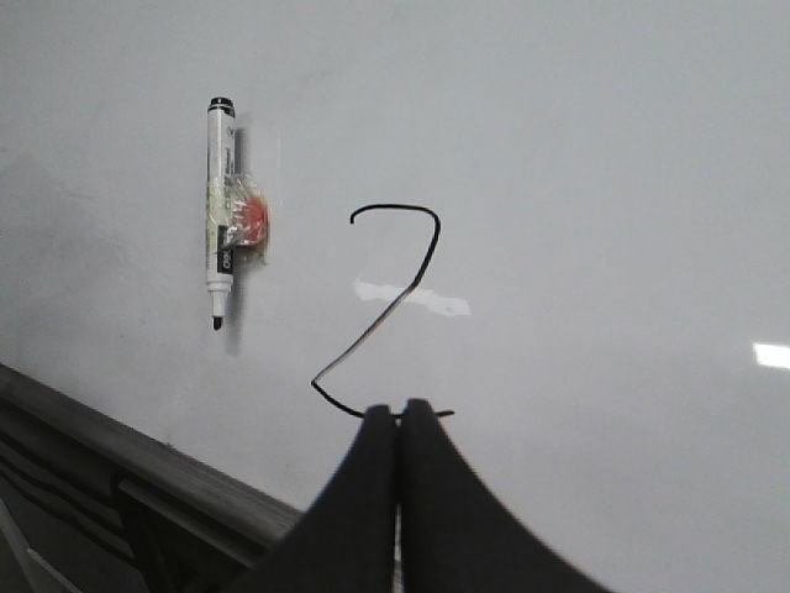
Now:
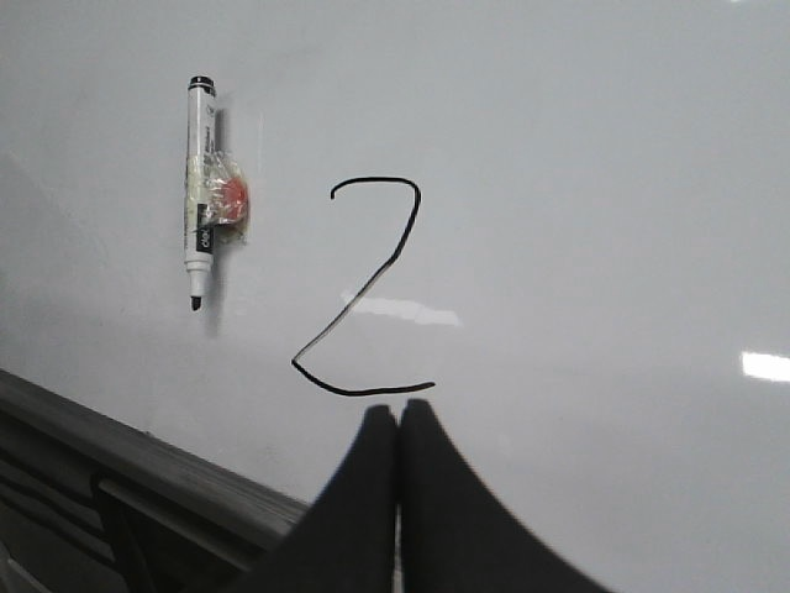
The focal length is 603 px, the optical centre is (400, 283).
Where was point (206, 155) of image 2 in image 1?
[227, 176]
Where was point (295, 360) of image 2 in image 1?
[315, 381]
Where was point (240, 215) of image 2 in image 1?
[260, 237]
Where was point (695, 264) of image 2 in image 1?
[711, 306]
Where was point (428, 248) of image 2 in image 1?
[447, 277]
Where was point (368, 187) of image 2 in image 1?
[388, 213]
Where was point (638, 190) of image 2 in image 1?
[656, 229]
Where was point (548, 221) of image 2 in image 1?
[566, 256]
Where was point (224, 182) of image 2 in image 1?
[244, 203]
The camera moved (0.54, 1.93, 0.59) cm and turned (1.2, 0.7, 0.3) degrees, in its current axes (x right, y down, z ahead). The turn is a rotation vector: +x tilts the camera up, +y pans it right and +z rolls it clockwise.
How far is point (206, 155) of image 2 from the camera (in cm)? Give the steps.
Match in image 1: (227, 176)
Lens distortion: small
Without the rotation = (227, 176) rotated by (-1.2, -0.7, -0.3) degrees = (219, 190)
Parallax in y = 190 - 155 = 35 px
Pixels from centre = 190 - 283 = -93 px
Depth = (focal length * move down - pixels from centre * move ahead) / parallax = (603 * 1.93 - (-93) * 0.59) / 35 = (1163.79 - (-54.87)) / 35 = 1218.66 / 35 = 34.8 cm
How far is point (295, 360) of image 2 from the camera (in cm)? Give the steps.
Match in image 1: (315, 381)
Lens distortion: small
Without the rotation = (315, 381) rotated by (-1.2, -0.7, -0.3) degrees = (308, 395)
Parallax in y = 395 - 360 = 35 px
Pixels from centre = 395 - 283 = 112 px
Depth = (focal length * move down - pixels from centre * move ahead) / parallax = (603 * 1.93 - 112 * 0.59) / 35 = (1163.79 - 66.08) / 35 = 1097.71 / 35 = 31.4 cm
